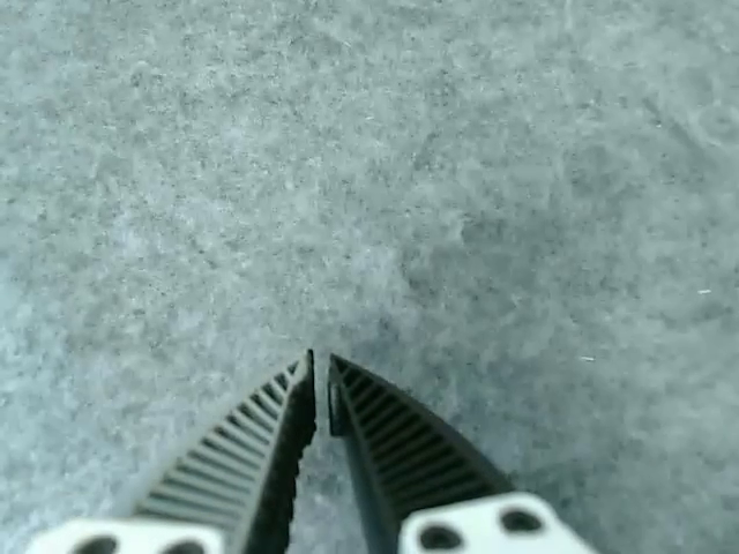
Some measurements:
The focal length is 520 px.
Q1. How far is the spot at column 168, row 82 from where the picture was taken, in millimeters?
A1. Close to 170 millimeters.

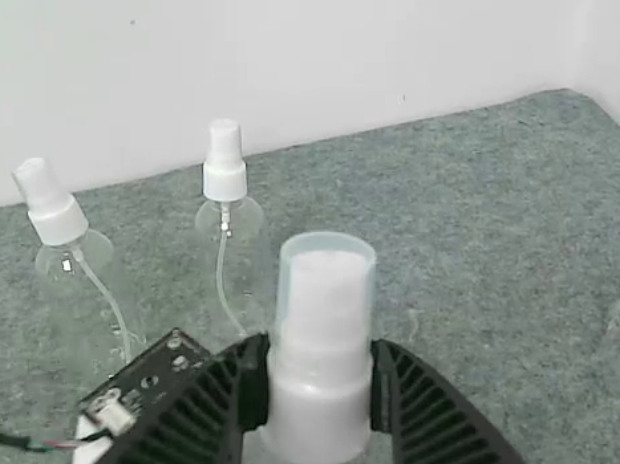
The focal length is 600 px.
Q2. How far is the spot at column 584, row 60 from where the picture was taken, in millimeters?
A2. Close to 546 millimeters.

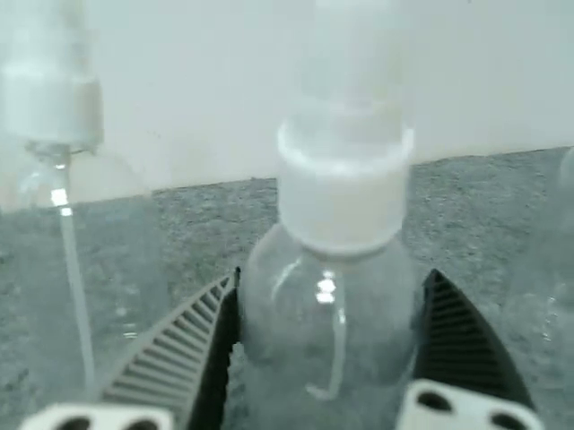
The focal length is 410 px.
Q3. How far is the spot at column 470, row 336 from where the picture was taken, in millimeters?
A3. Close to 86 millimeters.

